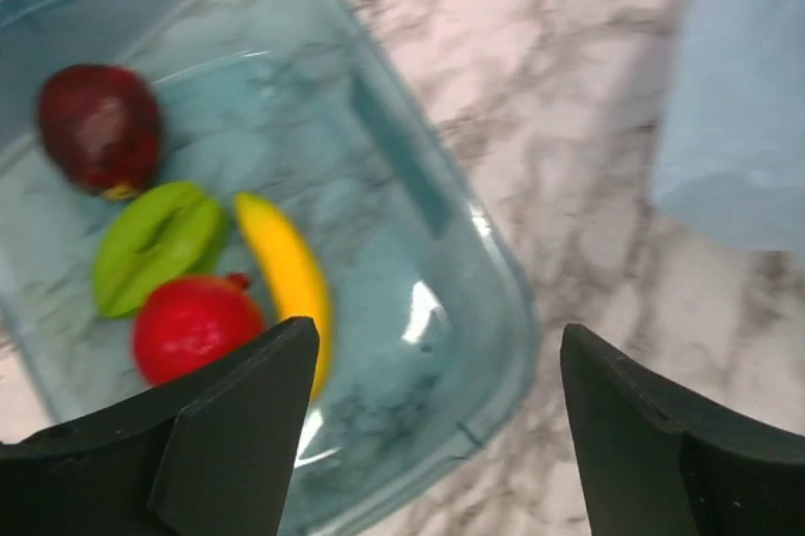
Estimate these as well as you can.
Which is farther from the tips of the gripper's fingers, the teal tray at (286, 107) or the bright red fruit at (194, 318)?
the teal tray
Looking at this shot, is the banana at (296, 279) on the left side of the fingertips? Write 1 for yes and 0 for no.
1
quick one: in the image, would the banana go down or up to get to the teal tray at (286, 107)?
up
